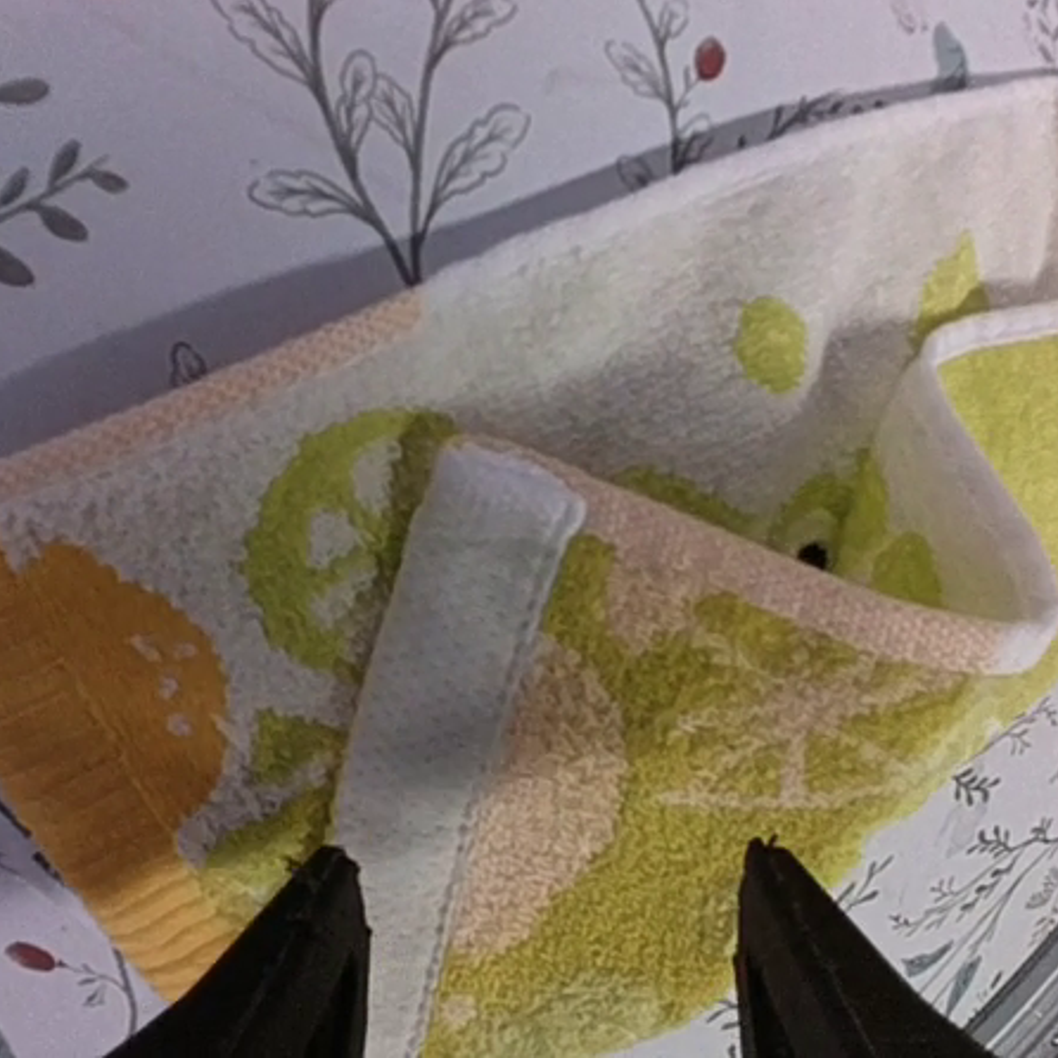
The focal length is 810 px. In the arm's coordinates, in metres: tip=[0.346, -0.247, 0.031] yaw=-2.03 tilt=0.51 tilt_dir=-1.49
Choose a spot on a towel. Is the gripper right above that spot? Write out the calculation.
Towel: pixel (440, 589)
Where the gripper would land: (505, 825)
Gap right in the picture ≈ -0.006 m
Gap up in the picture ≈ 0.035 m
Picture right, in the arm's axes = (cos(yaw), sin(yaw)) = (cos(-2.03), sin(-2.03)) = (-0.443, -0.896)
Picture up, in the arm's axes = (-sin(yaw), cos(yaw)) = (0.896, -0.443)
Move = gap right · picture right + gap up · picture up = -0.006 · (-0.443, -0.896) + 0.035 · (0.896, -0.443) = (0.034, -0.010) m
New position = tip + move = (0.346, -0.247) + (0.034, -0.010) = (0.380, -0.257) m
Distance to move = √(0.034² + (-0.010)²) = 0.035 m
Lined up (within 0.02 m)? 0.035 ≥ 0.02, so no
